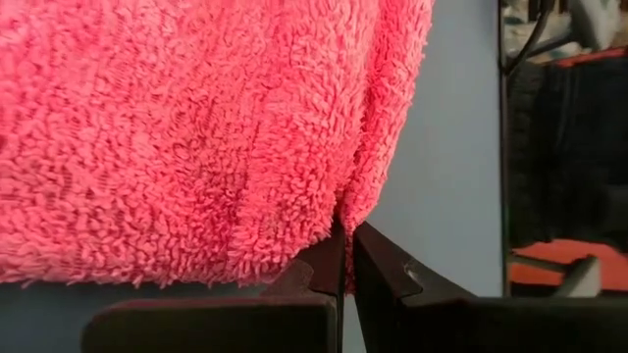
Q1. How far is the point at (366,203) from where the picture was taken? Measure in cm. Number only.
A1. 9.8

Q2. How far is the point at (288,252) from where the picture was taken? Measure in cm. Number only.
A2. 8.8

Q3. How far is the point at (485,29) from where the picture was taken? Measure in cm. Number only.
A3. 19.8

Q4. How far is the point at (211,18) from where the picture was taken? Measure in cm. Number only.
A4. 9.0

